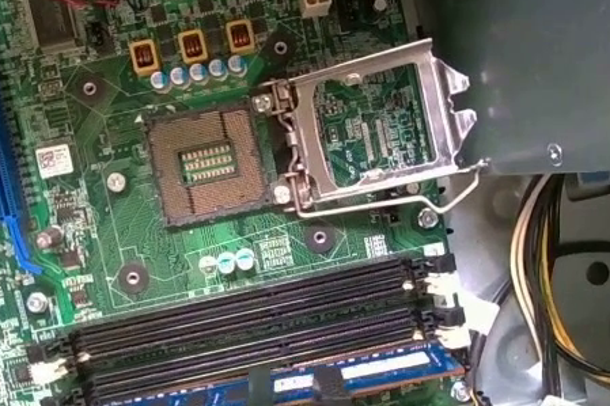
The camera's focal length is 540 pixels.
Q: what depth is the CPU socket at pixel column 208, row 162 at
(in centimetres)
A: Estimated at 20.9 cm.
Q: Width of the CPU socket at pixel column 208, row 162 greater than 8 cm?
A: no
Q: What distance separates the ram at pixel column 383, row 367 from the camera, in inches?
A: Around 7.2 in.
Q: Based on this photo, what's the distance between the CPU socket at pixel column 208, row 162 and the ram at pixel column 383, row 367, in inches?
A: Just about 3.9 in.
